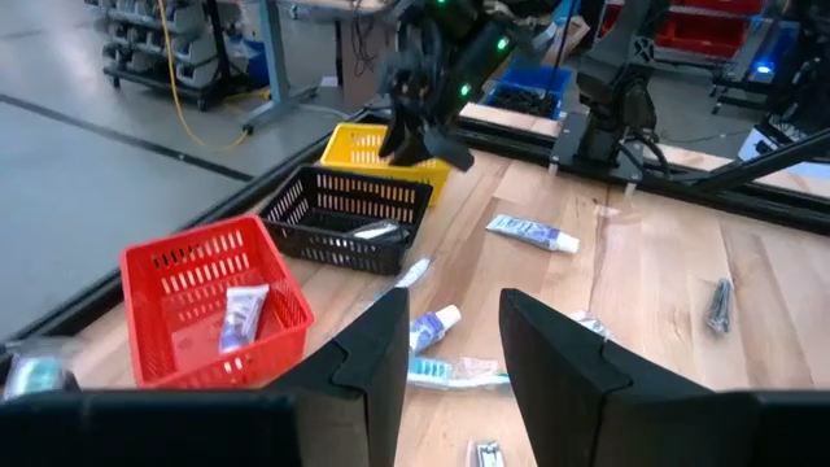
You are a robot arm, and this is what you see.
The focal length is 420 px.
Approach-axis distance from fingertips to the red basket at (183,267), please.
0.241 metres.
How far should the hand move laterally to line up with the red basket at (183,267)?
0.219 metres to the left.
